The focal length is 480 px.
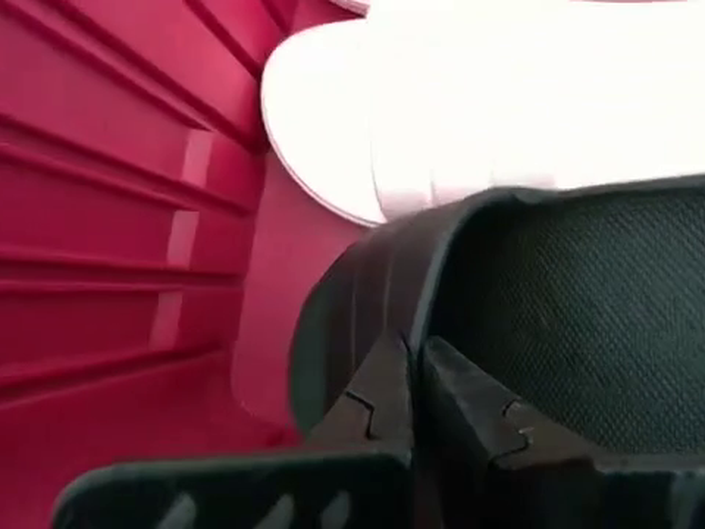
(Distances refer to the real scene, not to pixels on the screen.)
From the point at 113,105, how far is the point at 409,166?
4.02 inches

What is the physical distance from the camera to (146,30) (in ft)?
0.490

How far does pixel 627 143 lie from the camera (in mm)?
171

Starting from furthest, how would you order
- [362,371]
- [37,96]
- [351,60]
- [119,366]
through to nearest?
[351,60], [119,366], [37,96], [362,371]

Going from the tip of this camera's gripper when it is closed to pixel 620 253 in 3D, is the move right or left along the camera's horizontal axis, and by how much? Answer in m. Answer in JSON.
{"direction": "right", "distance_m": 0.065}

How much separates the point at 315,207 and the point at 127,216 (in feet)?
0.302

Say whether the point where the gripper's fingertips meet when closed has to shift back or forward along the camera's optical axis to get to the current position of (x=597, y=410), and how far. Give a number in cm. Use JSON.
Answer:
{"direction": "forward", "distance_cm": 2.9}

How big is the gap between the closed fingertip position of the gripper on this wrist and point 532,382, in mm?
53

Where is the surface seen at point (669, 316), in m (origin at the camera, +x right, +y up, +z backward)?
(0.095, -0.016, -0.137)

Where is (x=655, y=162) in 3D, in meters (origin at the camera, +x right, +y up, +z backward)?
(0.112, 0.038, -0.170)

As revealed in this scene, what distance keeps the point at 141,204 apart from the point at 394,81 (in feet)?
0.339

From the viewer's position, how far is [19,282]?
0.123 meters

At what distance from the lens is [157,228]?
17.2 centimetres

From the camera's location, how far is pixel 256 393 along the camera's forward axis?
23.1 centimetres

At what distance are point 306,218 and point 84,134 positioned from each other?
0.110m

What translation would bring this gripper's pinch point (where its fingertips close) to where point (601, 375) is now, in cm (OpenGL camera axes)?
(5.9, -1.3, -2.9)

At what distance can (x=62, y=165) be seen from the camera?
130mm

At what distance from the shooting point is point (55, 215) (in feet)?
0.429

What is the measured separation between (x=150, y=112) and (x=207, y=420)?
124mm

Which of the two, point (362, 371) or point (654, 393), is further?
point (654, 393)

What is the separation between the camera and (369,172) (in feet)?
0.639

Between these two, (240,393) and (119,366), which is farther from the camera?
(240,393)

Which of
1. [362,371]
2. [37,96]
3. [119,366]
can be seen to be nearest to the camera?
[362,371]

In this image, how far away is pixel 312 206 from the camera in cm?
23.0

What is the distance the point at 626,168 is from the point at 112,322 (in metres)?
0.188

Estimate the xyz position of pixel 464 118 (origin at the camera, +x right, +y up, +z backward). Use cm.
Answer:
(4.3, 5.5, -17.8)
